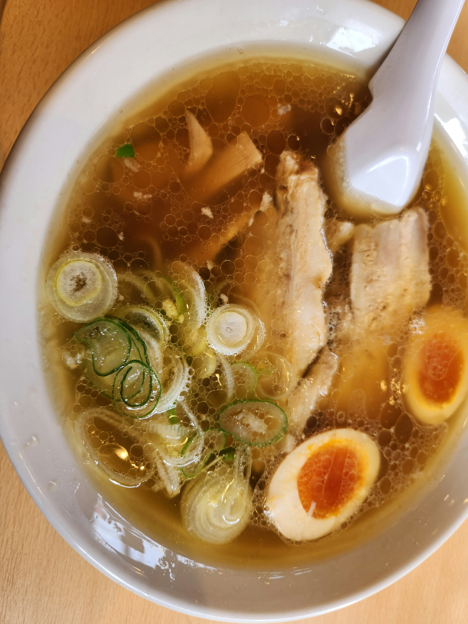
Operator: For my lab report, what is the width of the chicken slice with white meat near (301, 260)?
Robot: 2.1 cm
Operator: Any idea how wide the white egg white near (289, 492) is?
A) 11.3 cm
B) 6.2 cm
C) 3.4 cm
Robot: C
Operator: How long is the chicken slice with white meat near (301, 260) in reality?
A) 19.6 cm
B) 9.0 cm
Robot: B
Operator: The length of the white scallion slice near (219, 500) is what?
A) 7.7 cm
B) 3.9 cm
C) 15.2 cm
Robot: B
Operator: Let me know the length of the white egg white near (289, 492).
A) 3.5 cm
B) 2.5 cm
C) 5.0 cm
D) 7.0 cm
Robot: C
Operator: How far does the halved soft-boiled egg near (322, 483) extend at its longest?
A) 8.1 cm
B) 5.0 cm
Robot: B
